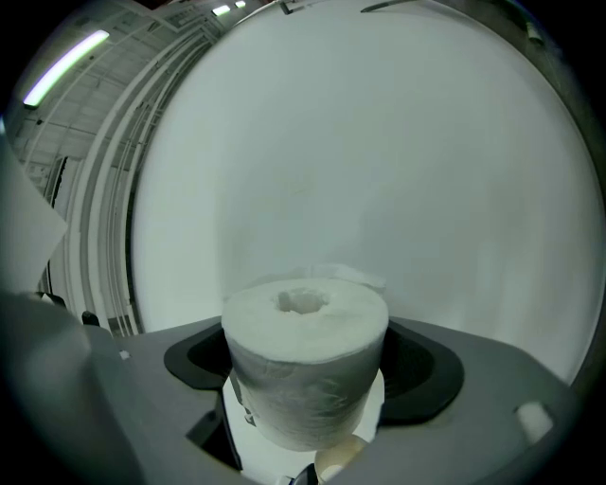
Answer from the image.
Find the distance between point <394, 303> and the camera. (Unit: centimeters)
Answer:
Depth: 13.3 cm.
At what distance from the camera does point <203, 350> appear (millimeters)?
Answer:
46 mm.
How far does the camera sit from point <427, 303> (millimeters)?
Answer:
It's about 121 mm away.
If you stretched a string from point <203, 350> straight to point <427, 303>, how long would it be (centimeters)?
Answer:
Somewhere around 19.6 cm.
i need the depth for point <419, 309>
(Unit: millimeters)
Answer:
The camera is 124 mm from point <419, 309>.
